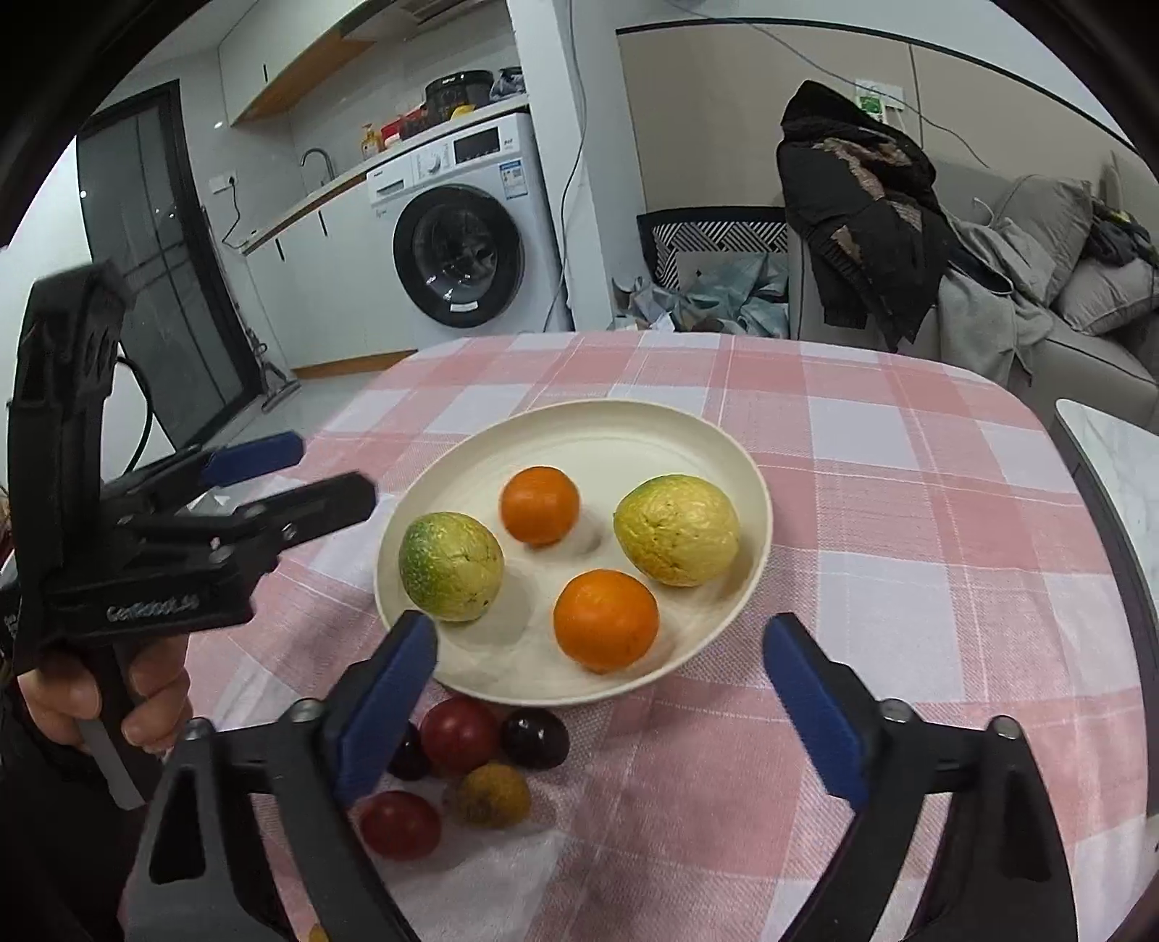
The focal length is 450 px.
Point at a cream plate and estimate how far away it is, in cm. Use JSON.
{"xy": [609, 446], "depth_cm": 27.0}
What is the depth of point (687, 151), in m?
1.175
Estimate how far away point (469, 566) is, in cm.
17.5
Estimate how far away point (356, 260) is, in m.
1.328
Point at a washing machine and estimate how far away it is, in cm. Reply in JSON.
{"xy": [464, 227], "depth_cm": 128.6}
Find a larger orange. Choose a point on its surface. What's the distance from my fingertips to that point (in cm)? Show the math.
Where the fingertips would meet: pixel (604, 623), depth ≈ 12.9 cm
Larger orange: pixel (605, 613), depth ≈ 15.5 cm
Ahead = object depth - fingertip depth = 15.5 - 12.9 = 2.6 cm
Right of the fingertips ≈ 0.1 cm
Down from the fingertips ≈ 0.3 cm
Total distance = √(ahead² + right² + down²) = √(2.6² + 0.1² + 0.3²) = 2.6 cm
